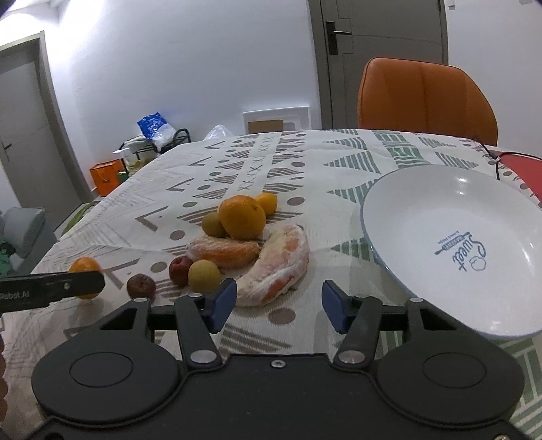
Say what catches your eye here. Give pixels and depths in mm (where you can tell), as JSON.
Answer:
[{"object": "orange chair", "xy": [427, 98], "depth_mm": 600}, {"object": "red mat", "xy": [522, 169]}, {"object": "dark wrinkled fruit", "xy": [141, 287], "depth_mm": 180}, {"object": "white plate", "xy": [454, 250], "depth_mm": 181}, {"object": "red fruit", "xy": [180, 270], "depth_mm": 195}]

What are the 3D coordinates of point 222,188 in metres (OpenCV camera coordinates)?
(-0.073, -0.046, 0.324)

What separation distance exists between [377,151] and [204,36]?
1.654 metres

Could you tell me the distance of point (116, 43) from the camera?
4.421ft

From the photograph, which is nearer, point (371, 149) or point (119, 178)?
point (371, 149)

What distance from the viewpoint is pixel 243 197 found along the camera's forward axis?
23.0 cm

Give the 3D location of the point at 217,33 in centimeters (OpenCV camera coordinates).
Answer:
(-41.0, -127.8, 130.7)

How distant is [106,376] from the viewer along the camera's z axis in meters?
0.040

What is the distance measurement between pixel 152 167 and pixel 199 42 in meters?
1.479

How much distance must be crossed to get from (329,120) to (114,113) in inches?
72.45

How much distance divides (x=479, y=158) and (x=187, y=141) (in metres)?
1.903

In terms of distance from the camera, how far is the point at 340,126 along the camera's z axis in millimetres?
1579

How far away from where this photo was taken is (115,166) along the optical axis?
2.003 metres

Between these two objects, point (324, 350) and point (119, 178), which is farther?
point (119, 178)

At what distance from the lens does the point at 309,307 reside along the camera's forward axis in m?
0.170

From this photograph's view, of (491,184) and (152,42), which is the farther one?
(152,42)

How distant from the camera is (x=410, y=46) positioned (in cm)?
113.8

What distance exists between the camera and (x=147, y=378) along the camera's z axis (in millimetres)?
44
